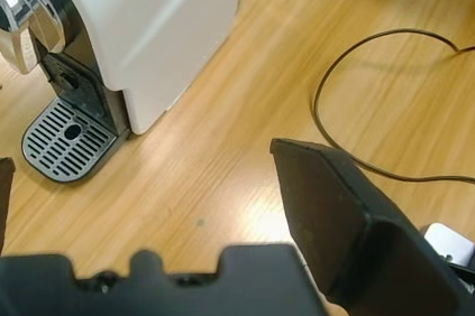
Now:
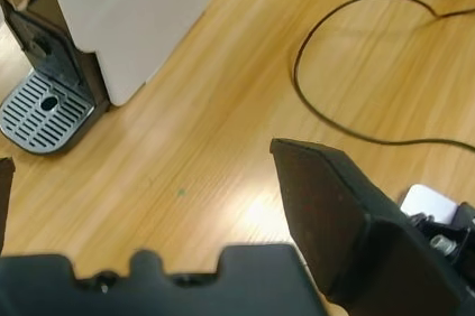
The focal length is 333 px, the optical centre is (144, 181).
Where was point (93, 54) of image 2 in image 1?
[121, 91]
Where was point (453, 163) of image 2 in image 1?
[472, 201]
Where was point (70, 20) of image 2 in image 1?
[102, 64]
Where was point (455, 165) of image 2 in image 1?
[474, 203]
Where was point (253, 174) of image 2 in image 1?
[272, 206]
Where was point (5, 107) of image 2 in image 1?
[29, 134]
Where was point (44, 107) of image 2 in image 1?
[67, 135]
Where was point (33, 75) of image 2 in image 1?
[57, 103]
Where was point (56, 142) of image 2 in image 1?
[79, 171]
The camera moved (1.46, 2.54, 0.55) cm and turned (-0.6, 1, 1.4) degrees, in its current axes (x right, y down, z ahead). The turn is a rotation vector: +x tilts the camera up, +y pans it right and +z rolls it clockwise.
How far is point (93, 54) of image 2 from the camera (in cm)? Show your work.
Same point in image 1: (121, 91)
Lens distortion: small
Corrected for the turn = (121, 91) rotated by (0.6, -1, -1.4) degrees = (113, 88)
Parallax in y = 88 − 54 = 34 px
Pixels from centre = 88 − 181 = -93 px
Depth = (focal length × move down − pixels from centre × move ahead) / parallax = (333 × 2.54 − (-93) × 0.55) / 34 = (845.82 − (-51.15)) / 34 = 896.97 / 34 = 26.4 cm
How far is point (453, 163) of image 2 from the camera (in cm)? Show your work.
Same point in image 1: (472, 201)
Lens distortion: too large to triangulate
Depth by eye ≈ 31.3 cm
